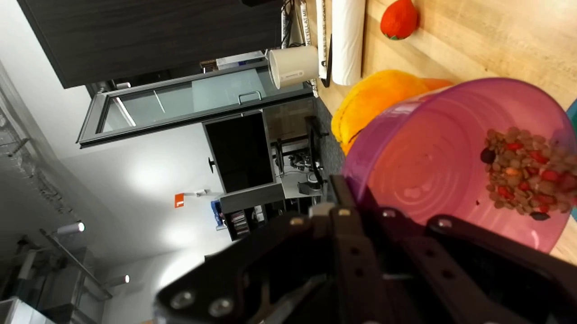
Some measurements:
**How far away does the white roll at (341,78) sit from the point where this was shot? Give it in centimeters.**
60.6 cm.

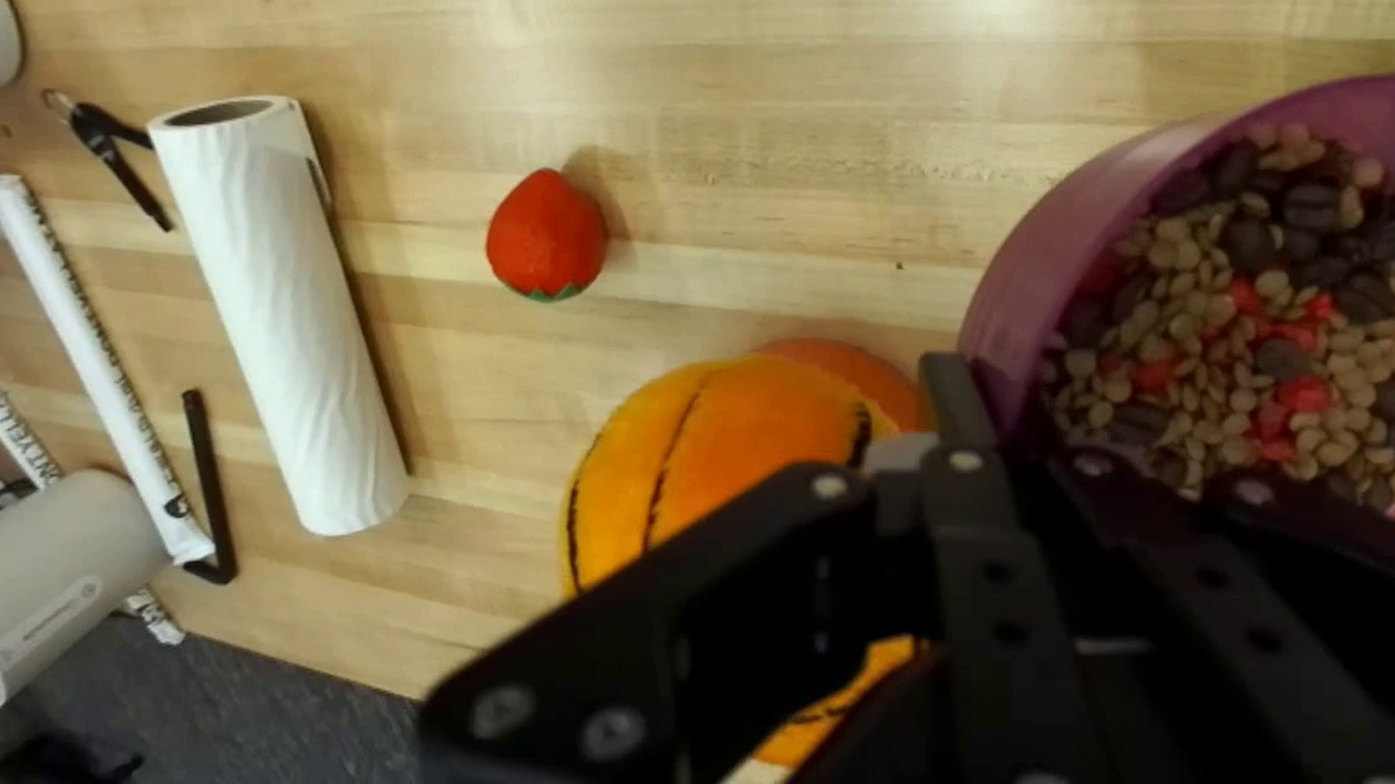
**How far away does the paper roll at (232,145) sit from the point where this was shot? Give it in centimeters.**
38.0 cm.

